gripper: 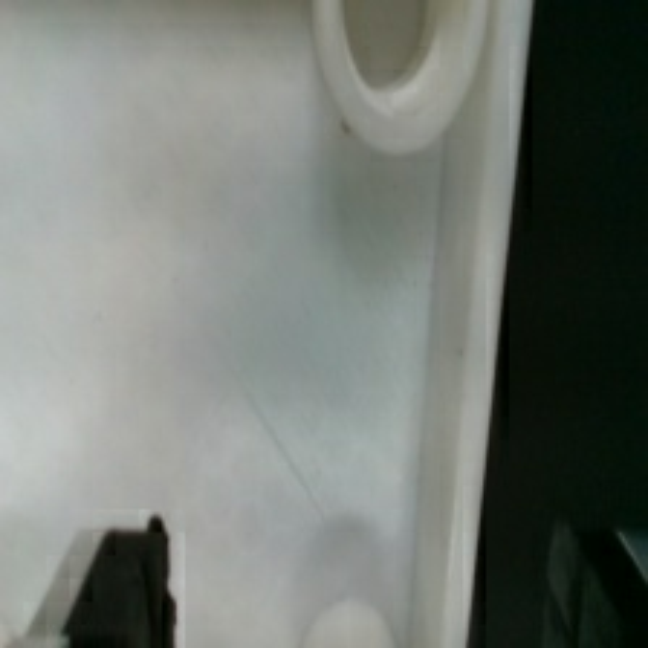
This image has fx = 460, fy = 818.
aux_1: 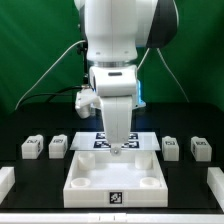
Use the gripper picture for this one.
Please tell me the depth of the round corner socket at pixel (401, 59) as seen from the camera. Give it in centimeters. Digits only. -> 11.8
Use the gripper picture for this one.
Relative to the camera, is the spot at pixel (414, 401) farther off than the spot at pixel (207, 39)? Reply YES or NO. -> YES
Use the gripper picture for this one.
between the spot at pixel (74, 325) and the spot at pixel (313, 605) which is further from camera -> spot at pixel (313, 605)
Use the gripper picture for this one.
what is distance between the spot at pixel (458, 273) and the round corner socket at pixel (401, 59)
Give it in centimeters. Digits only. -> 3.7
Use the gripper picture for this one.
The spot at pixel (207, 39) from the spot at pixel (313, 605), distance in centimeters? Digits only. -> 10.0
